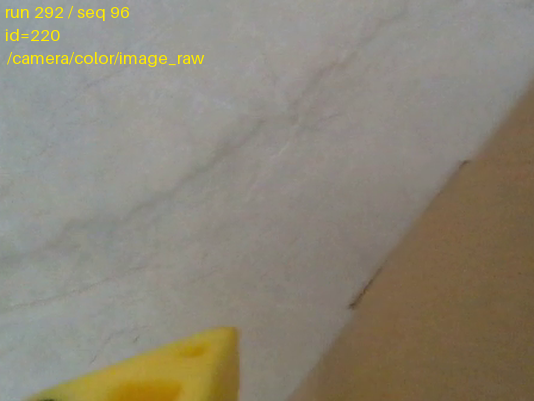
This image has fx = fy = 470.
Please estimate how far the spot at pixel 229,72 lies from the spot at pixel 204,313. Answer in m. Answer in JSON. {"estimate_m": 0.070}
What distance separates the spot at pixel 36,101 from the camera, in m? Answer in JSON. {"estimate_m": 0.136}
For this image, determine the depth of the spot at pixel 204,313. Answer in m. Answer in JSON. {"estimate_m": 0.133}
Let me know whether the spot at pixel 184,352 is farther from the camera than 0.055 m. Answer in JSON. {"estimate": true}
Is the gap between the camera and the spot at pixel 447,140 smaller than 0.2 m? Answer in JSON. {"estimate": true}
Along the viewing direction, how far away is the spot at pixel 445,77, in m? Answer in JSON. {"estimate_m": 0.140}
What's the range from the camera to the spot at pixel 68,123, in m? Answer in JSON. {"estimate_m": 0.136}
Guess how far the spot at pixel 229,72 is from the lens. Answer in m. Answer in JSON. {"estimate_m": 0.138}
